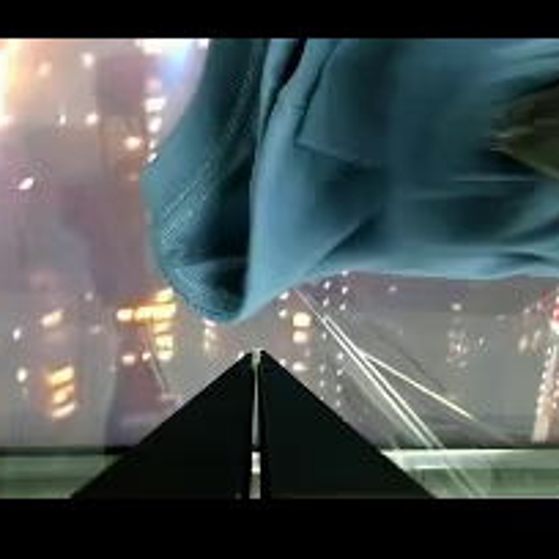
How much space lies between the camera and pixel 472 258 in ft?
1.06

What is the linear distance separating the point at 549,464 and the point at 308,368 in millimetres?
164

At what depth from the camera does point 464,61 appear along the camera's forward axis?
0.29 meters

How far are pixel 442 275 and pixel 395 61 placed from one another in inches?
4.27

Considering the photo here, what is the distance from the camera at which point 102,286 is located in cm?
31.0

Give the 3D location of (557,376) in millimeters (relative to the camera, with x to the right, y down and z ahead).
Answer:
(157, 55, 378)

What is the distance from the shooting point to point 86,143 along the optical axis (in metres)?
0.29

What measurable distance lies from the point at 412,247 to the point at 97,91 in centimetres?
16.1

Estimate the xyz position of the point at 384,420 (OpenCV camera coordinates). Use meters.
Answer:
(0.058, 0.077, 0.363)

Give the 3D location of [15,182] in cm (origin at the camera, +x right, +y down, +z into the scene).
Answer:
(-11.7, -4.3, 28.8)

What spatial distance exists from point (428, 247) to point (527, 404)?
0.13 metres

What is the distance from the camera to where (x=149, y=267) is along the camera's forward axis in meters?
0.31

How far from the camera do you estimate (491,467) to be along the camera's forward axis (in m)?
0.39

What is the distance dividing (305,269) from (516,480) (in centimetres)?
19.1

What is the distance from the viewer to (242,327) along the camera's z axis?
0.33 metres

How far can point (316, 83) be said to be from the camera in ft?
0.94

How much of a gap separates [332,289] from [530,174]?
0.350 feet

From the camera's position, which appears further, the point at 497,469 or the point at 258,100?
the point at 497,469

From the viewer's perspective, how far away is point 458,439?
1.236 feet
